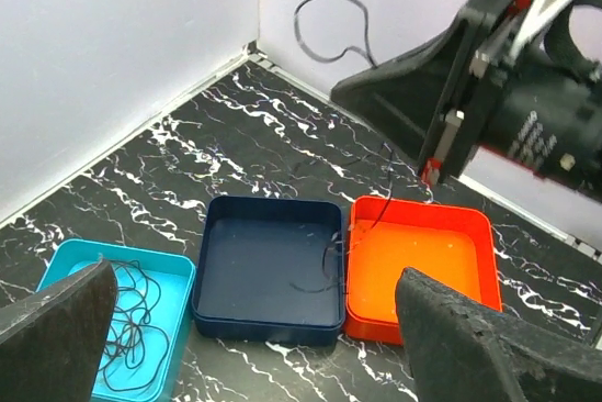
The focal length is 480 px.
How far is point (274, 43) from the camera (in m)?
0.93
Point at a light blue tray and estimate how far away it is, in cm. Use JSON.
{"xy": [169, 268], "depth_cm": 63.0}
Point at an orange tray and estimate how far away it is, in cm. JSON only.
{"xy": [430, 237], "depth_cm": 68.2}
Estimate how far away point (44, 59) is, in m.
0.64
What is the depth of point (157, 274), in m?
0.64
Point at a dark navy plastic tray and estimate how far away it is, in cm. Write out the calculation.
Position in the image: (269, 296)
Opposite edges: (266, 340), (275, 198)
Size in pixels = √((275 - 266)² + (340 - 198)²) = 142 px
True size ≈ 19.6 cm
Depth = focal length · true size / size in pixels = 480 · 19.6 / 142 = 66.3 cm
